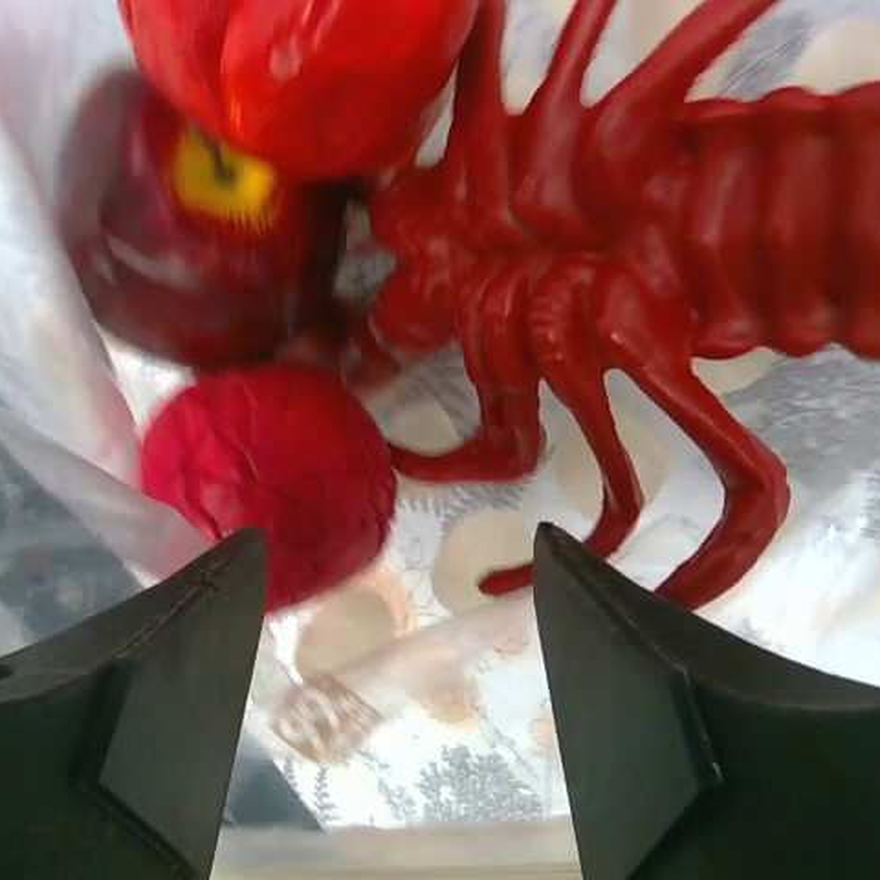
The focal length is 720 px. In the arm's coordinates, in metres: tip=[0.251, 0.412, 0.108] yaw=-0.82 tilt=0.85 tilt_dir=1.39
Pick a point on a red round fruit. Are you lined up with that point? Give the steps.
Red round fruit: at (272, 448)
Going straight down, the gripper lands at: (565, 456)
Error right in the picture ≈ -0.042 m
Error up in the picture ≈ 0.013 m
Picture right, in the arm's axes = (cos(yaw), sin(yaw)) = (cos(-0.82), sin(-0.82)) = (0.682, -0.731)
Picture up, in the arm's axes = (-sin(yaw), cos(yaw)) = (0.731, 0.682)
Move = error right × picture right + error up × picture up = -0.042 × (0.682, -0.731) + 0.013 × (0.731, 0.682) = (-0.019, 0.040) m
Goal = tip + move = (0.251, 0.412) + (-0.019, 0.040) = (0.232, 0.452) m
Length of the move = √((-0.019)² + 0.040²) = 0.044 m
Lined up (within 0.02 m)? 0.044 ≥ 0.02, so no
